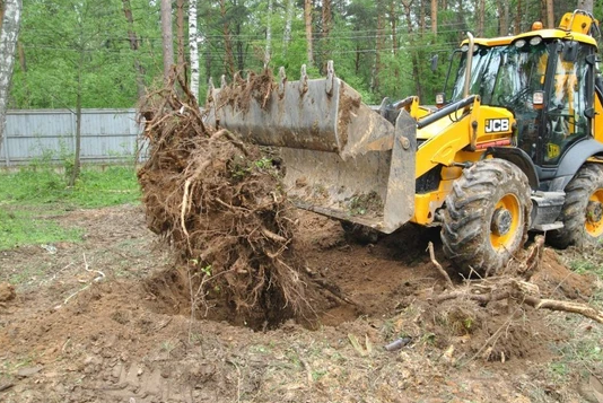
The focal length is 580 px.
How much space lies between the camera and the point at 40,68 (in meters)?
19.6

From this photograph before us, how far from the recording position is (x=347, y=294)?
5.88 m

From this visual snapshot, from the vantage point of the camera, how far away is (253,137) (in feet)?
20.4

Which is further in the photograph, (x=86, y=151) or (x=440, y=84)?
(x=440, y=84)

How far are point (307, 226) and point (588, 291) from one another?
12.3 ft

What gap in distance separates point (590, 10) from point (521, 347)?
11.4 m

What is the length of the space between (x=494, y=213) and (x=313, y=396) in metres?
3.04

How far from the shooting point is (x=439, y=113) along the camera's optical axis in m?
5.97

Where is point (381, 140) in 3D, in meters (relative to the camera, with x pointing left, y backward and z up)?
(-0.72, -5.24, 0.55)

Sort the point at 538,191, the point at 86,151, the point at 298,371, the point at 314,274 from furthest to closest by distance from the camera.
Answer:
the point at 86,151 → the point at 538,191 → the point at 314,274 → the point at 298,371

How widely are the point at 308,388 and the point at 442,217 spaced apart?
2.63 m

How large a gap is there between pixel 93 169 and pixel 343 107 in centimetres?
1529

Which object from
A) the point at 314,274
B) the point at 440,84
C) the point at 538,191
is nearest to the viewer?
the point at 314,274

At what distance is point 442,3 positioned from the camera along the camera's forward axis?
32.8 metres

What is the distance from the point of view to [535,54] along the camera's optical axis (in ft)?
22.9

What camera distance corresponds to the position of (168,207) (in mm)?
4871

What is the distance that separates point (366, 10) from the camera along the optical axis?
3390 centimetres

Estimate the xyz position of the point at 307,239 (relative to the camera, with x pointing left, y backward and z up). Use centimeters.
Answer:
(-8, -756, -50)

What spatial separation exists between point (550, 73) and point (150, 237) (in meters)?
5.99

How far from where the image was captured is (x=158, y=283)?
5.55 meters

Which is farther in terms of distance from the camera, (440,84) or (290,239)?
(440,84)

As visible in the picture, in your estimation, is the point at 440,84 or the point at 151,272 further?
the point at 440,84

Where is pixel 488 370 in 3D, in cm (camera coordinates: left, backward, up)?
(-133, -414, -120)
